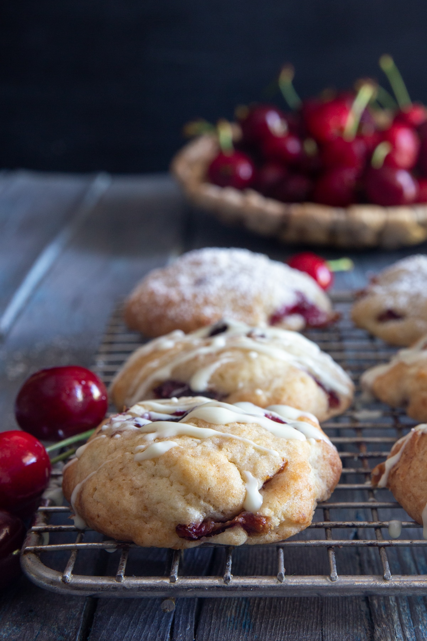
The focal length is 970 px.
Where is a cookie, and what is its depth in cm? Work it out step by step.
Position in the image: (201, 474)
Endpoints: (63, 482), (341, 467)
Span in the image = sqrt((341 - 63)^2 + (482 - 467)^2) = 278 px
Real span ≈ 7.2 cm
Depth = focal length * real span / span in the image = 970 * 7.2 / 278 = 25.1 cm
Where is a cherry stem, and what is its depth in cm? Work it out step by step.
Position in the image: (358, 111)
Endpoints: (346, 140), (369, 83)
Span in the image = sqrt((369 - 346)^2 + (140 - 83)^2) = 61 px
Real span ≈ 3.1 cm
Depth = focal length * real span / span in the image = 970 * 3.1 / 61 = 49.3 cm
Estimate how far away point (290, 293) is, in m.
0.363
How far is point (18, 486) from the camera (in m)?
0.260
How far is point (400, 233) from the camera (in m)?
0.430
